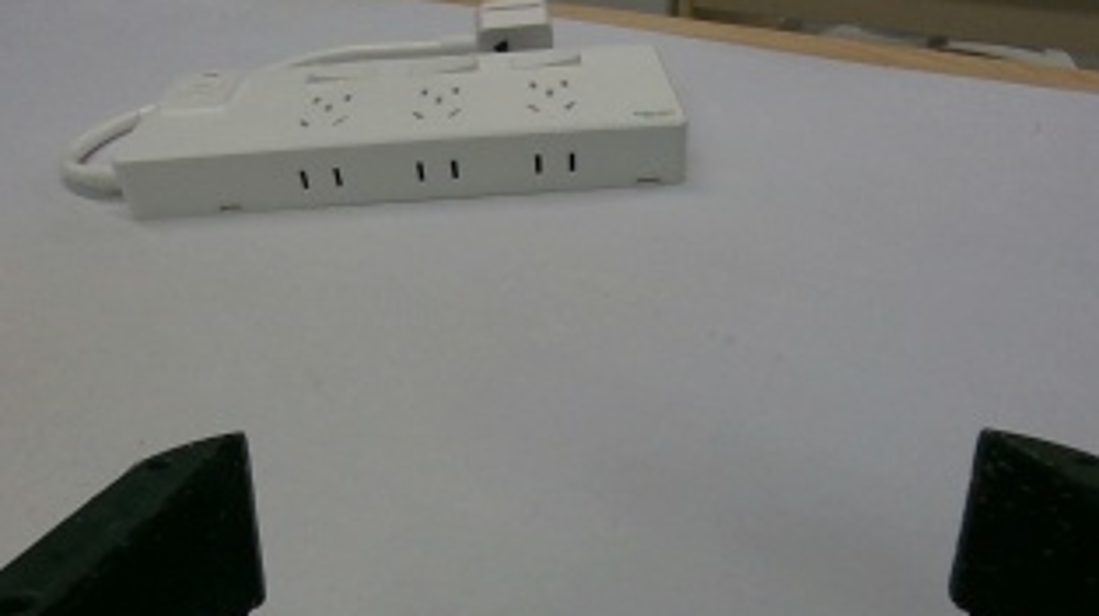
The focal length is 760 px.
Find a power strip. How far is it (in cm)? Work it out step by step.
Pixel: (383, 131)
Endpoints: (115, 148), (681, 111)
Span in pixels = √((681 - 115)² + (148 - 111)²) = 567 px
Physical span ≈ 21.2 cm
Distance from the camera = focal length · physical span / span in pixels = 760 · 21.2 / 567 = 28.4 cm
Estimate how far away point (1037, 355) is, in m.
0.207
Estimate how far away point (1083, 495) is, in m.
0.077
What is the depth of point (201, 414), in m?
0.208
